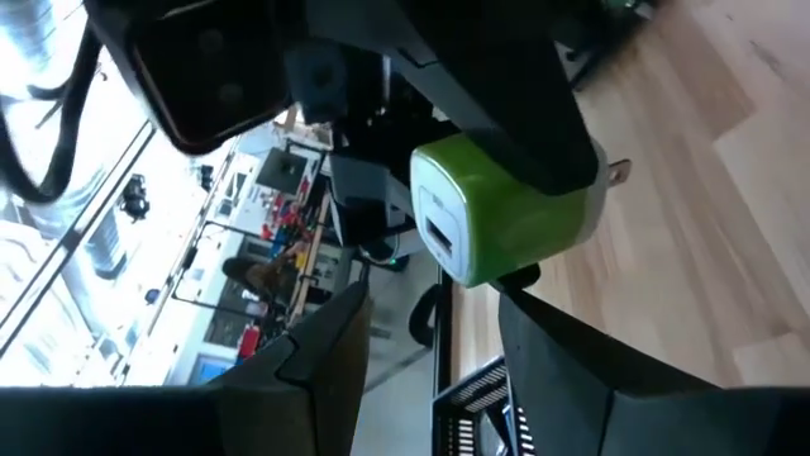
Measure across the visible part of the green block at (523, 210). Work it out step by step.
Real size ≈ 4.2 cm
Endpoints: (413, 210), (600, 210)
Size in the image = 600 − 413 = 187 px
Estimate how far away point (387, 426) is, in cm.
305.5
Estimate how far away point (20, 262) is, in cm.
289.4
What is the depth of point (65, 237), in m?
3.116
